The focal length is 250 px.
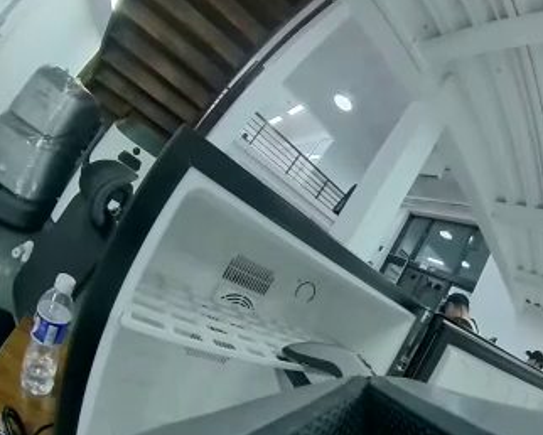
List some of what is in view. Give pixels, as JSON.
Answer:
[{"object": "water bottle", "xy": [46, 334]}, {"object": "shelf", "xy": [186, 321]}]

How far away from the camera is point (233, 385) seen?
43.8cm

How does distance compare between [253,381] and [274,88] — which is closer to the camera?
[253,381]

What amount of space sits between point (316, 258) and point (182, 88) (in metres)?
2.570

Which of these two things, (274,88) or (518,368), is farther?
(274,88)

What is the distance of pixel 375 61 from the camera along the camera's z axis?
2194 millimetres

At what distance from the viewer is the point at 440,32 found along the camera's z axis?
1276 mm

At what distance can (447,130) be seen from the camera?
1.590m

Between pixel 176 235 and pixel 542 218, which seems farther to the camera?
pixel 542 218

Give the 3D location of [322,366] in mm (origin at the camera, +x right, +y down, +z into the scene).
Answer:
(43, 149, 225)

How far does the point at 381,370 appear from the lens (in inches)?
12.81

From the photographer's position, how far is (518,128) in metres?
1.294

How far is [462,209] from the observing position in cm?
315.2

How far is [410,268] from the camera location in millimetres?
3764

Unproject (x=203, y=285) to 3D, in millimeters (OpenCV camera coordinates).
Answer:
(-109, 103, 406)

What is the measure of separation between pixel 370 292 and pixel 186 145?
0.826ft

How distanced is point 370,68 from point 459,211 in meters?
2.517

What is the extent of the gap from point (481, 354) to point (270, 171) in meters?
4.683
